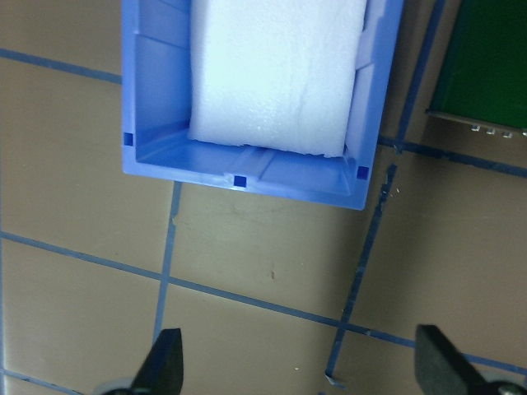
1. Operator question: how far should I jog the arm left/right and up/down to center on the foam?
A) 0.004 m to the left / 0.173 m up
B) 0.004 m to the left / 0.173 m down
A
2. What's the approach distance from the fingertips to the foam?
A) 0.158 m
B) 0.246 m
B
